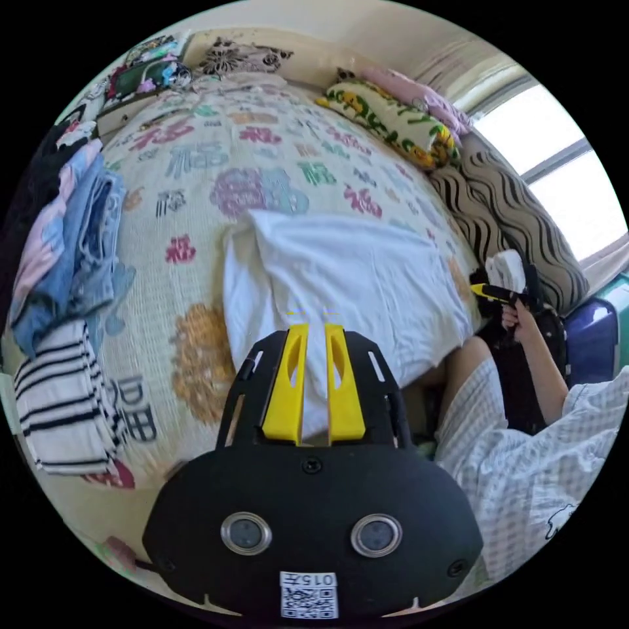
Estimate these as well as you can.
Q1. Which would the camera see as farther away: the spot at (192, 310) or the spot at (346, 411)?
A1. The spot at (192, 310)

Q2. Which would the camera see as farther away: the spot at (182, 264) or the spot at (476, 250)?
A2. The spot at (476, 250)

Q3. Which would the camera see as farther away: the spot at (337, 197) or the spot at (282, 399)?
A3. The spot at (337, 197)

Q4. Compute the depth of the spot at (464, 419) in camera coordinates.
A4. 27.5 cm

Q5. From the spot at (282, 399), how far is the spot at (182, 264)?
A5. 19.8 cm

Q6. Now find how far the spot at (464, 419) is from the spot at (346, 411).
A6. 39.9 cm

